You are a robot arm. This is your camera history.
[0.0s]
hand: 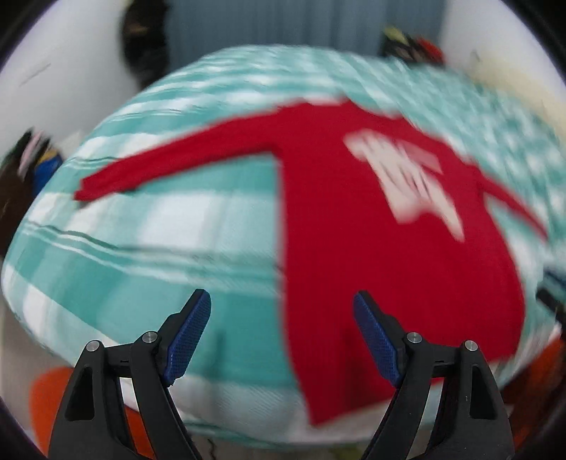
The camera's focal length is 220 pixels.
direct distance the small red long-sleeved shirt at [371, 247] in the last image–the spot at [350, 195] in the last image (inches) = 2.5
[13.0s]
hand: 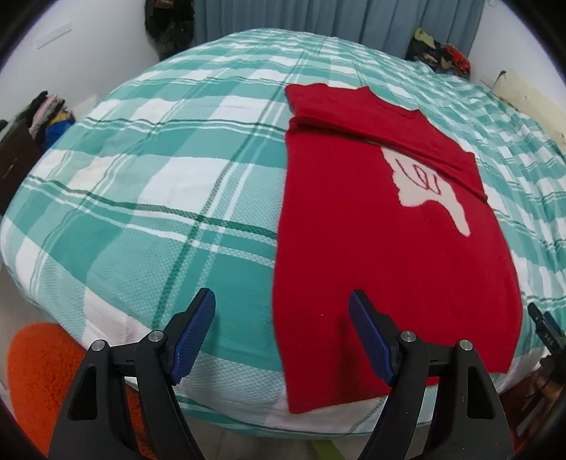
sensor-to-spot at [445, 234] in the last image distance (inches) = 6.9
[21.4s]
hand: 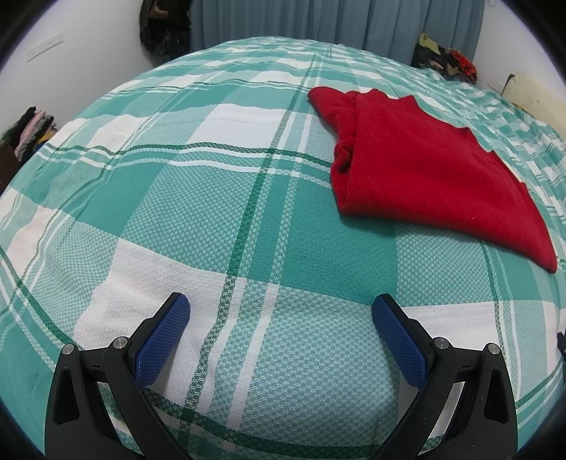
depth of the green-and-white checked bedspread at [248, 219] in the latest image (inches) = 4.3
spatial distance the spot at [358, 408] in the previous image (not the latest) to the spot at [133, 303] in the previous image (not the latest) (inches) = 7.1
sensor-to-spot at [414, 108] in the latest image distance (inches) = 9.0
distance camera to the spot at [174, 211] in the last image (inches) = 4.5
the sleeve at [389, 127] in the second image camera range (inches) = 11.1
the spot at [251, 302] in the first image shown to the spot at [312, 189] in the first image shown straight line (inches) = 5.1
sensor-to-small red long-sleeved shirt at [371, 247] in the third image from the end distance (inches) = 6.9
